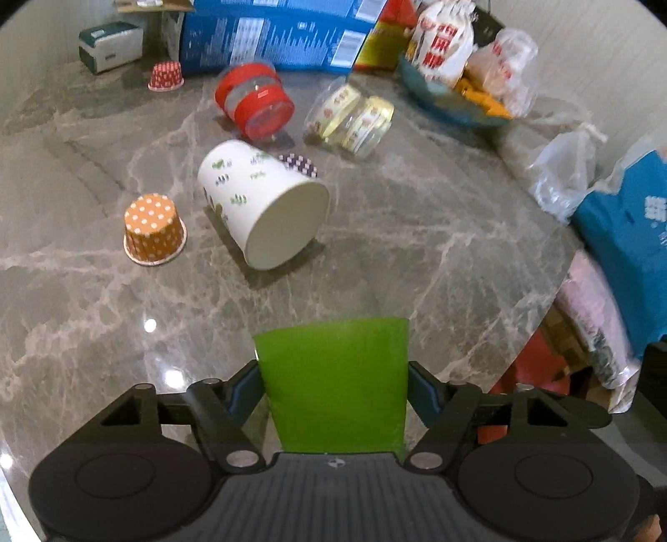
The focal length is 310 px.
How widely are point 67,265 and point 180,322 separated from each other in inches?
4.13

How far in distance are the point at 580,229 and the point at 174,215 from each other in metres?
0.675

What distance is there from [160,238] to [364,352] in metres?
0.151

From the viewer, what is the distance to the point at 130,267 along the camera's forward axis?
0.597 ft

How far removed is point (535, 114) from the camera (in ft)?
1.471

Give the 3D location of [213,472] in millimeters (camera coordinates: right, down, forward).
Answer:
(-25, 37, 54)

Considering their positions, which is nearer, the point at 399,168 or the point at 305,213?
the point at 305,213

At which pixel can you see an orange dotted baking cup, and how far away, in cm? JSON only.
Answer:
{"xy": [155, 233], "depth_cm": 17.1}

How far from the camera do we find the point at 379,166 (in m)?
0.326

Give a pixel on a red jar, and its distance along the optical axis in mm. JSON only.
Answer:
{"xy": [254, 99], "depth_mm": 237}

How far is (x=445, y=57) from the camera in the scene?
0.364 metres

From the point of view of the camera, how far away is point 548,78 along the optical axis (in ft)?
1.524

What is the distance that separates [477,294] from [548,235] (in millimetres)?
272

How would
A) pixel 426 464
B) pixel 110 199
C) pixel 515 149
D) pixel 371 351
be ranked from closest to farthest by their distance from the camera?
1. pixel 426 464
2. pixel 371 351
3. pixel 110 199
4. pixel 515 149

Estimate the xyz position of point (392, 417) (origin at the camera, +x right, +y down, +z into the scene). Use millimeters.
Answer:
(25, 52, 122)

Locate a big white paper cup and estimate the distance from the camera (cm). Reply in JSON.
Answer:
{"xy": [262, 204], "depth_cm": 16.3}

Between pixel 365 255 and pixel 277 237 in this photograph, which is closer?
pixel 277 237

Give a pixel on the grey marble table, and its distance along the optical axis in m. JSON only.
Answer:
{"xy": [417, 259], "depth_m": 0.273}

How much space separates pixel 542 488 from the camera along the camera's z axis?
0.135 ft

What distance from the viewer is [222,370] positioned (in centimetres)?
17.4

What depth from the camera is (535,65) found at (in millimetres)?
345
